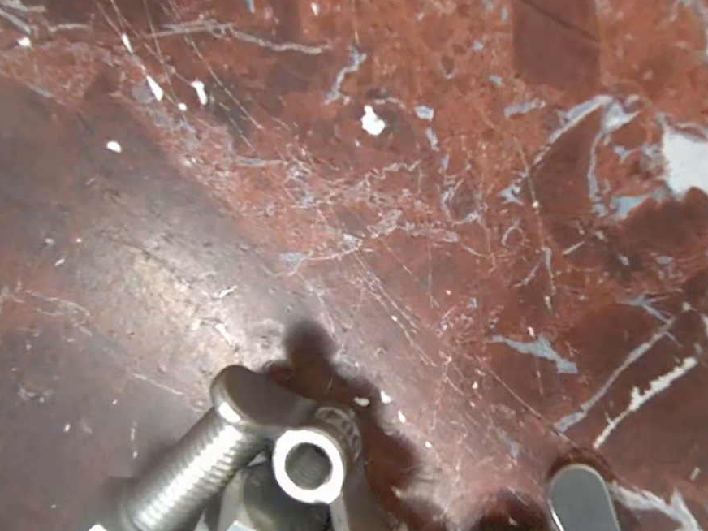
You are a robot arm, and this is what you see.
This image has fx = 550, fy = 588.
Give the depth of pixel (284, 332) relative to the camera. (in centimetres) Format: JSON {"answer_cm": 14.8}
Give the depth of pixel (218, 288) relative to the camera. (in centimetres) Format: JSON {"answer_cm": 15.1}
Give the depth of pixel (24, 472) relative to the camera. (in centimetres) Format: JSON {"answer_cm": 17.4}
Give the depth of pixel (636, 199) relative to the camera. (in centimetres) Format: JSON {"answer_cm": 11.8}
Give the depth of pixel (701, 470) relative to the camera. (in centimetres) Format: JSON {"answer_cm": 12.1}
